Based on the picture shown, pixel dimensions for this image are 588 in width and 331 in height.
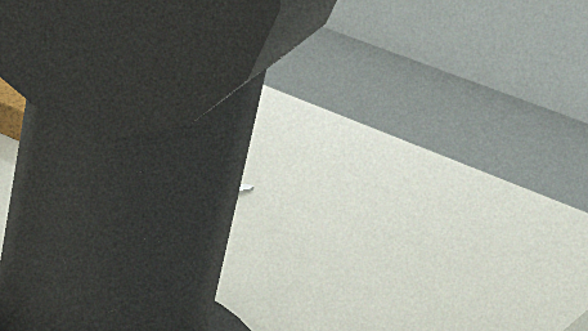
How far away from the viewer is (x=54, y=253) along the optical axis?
0.393 metres

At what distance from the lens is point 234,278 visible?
606 mm

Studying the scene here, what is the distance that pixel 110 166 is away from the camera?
380mm

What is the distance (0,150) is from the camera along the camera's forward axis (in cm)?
70.7

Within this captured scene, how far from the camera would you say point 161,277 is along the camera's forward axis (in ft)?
1.305

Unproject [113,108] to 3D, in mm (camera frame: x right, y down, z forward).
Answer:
(-57, -18, 354)

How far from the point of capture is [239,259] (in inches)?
24.87

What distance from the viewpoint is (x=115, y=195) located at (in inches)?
15.04

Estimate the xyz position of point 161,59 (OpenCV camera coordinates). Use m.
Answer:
(-0.041, -0.032, 0.346)

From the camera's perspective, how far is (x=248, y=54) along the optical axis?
0.339m

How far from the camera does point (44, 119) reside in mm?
388
